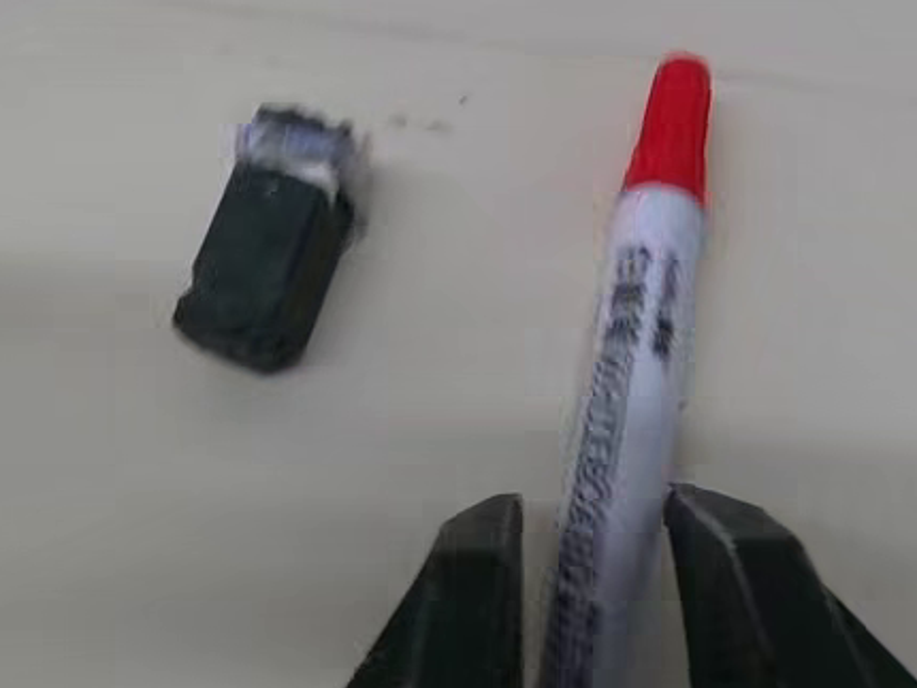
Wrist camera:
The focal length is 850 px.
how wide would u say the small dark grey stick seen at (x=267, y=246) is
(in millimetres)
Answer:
19 mm
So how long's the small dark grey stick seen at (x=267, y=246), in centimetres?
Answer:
4.0 cm
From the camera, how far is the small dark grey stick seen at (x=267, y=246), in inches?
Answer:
4.8 in
